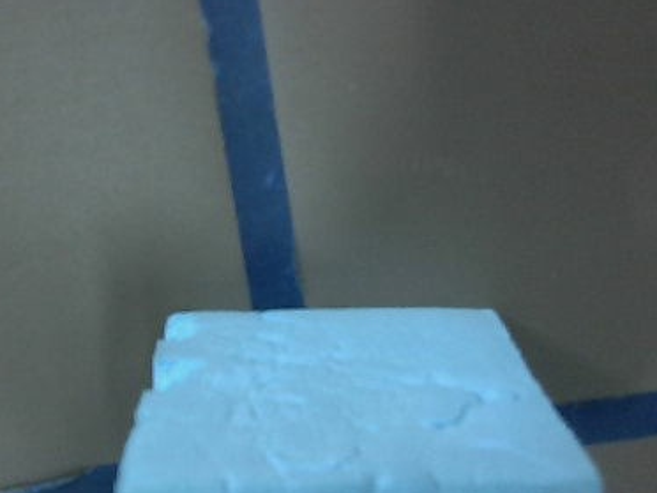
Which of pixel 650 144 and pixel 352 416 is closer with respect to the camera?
pixel 352 416

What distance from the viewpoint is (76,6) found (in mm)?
134

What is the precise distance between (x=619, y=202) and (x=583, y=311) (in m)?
0.02

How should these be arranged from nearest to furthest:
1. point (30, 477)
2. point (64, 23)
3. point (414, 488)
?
point (414, 488)
point (64, 23)
point (30, 477)

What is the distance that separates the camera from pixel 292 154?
0.14 metres

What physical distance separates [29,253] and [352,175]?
0.198 feet

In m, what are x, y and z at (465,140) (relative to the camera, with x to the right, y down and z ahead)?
(0.024, -0.019, 0.145)

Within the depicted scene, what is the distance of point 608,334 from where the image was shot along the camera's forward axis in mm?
158

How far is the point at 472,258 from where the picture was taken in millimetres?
152

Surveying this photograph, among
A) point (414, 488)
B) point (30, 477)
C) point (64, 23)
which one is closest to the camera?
point (414, 488)

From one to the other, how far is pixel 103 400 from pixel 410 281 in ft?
0.21

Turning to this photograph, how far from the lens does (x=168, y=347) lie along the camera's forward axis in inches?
5.31

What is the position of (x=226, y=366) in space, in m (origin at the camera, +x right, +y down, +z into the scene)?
(-0.016, 0.019, 0.130)

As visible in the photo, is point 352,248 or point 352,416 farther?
point 352,248

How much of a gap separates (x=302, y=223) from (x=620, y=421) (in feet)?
0.24

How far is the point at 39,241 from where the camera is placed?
0.15 m

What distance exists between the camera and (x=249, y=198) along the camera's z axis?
146 mm

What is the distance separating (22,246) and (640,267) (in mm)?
113

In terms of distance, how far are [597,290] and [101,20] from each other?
0.331 feet

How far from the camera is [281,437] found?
111 millimetres

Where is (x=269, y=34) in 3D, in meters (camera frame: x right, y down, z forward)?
(-0.010, -0.036, 0.138)

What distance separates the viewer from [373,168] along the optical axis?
146 mm
